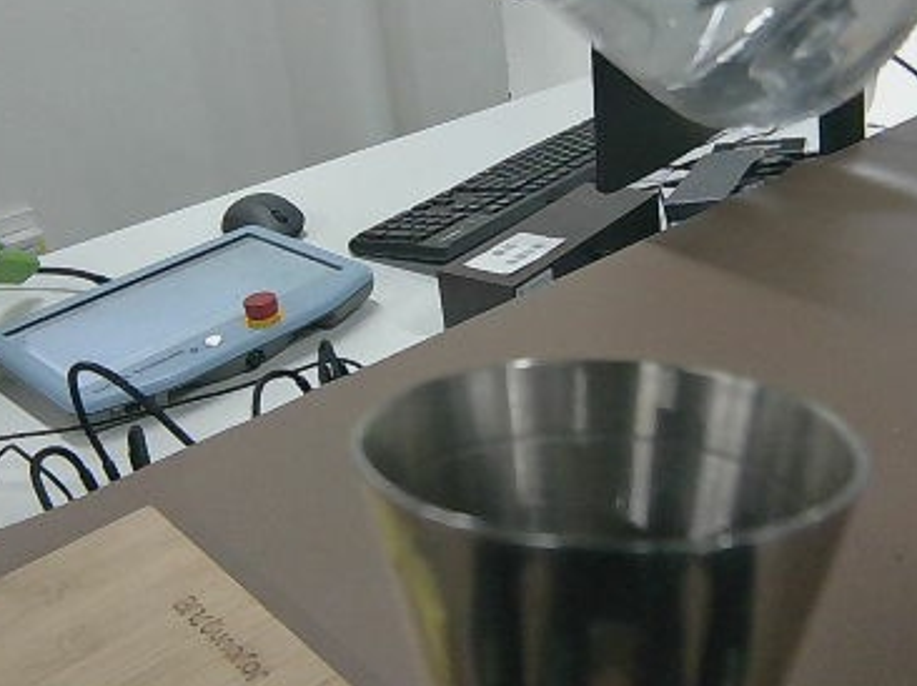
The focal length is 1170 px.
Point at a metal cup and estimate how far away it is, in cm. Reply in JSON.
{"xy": [595, 614], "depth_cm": 9.2}
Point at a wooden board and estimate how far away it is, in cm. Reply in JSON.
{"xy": [116, 672], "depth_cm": 47.6}
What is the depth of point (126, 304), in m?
1.078
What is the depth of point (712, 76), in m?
0.155
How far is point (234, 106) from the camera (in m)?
2.813
